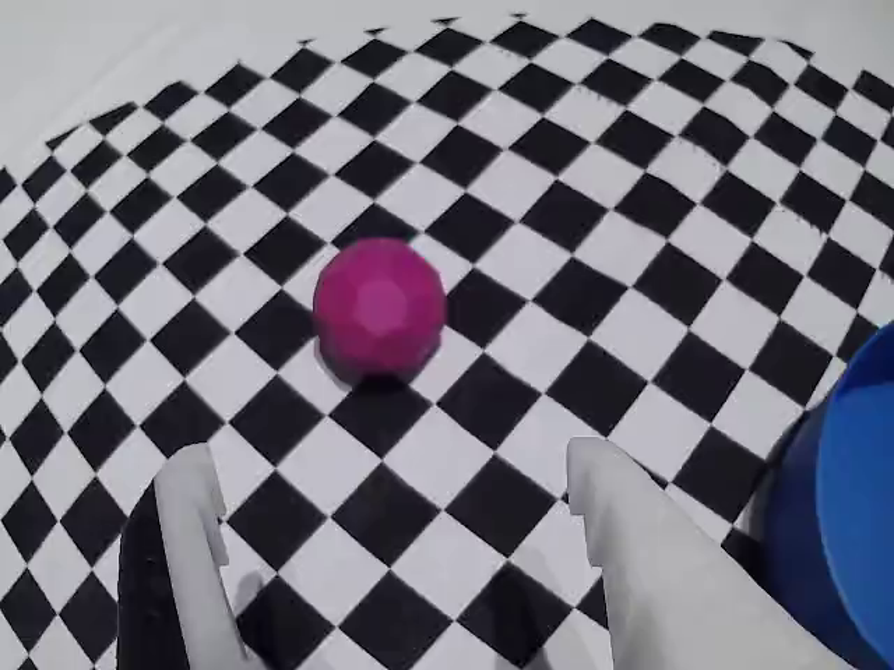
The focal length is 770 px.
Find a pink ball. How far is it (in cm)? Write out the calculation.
Position in the image: (379, 306)
Edge pixels: (374, 237), (384, 376)
Span in the image = sqrt((384 - 374)**2 + (376 - 237)**2) = 139 px
Real span ~ 3.5 cm
Distance from the camera = focal length * real span / span in the image = 770 * 3.5 / 139 = 19.4 cm
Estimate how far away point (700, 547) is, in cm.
8.3
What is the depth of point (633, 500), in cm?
9.3
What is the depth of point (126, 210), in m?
0.238
